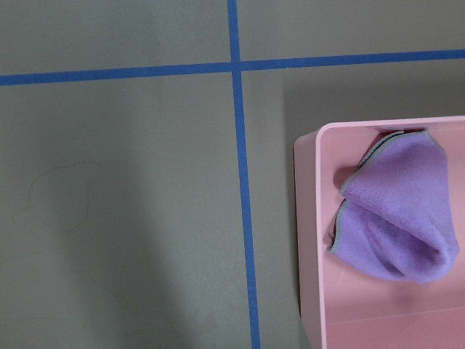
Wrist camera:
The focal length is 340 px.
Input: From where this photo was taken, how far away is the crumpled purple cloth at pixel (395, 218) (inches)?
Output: 13.1 in.
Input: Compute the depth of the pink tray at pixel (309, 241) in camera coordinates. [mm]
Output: 325 mm.
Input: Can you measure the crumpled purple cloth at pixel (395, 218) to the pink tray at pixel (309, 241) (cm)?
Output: 9.0 cm.
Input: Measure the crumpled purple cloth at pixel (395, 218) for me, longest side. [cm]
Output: 16.8 cm.
